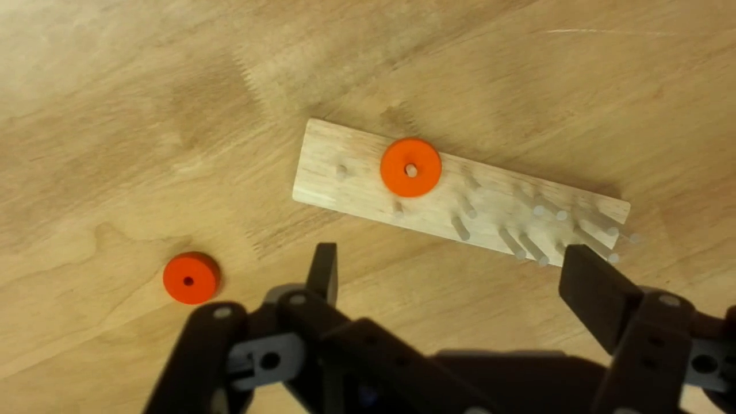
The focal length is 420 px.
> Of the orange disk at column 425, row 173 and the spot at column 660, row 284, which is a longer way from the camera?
The more distant is the spot at column 660, row 284.
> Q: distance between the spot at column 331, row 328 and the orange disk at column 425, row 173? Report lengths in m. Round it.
The distance is about 0.18 m.
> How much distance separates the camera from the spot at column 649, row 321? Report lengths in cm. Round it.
Estimated at 10 cm.
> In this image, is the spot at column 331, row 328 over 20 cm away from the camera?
no
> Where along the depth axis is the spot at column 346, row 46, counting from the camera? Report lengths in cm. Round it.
Close to 25 cm.
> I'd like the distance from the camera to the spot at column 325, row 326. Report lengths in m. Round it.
Around 0.10 m.
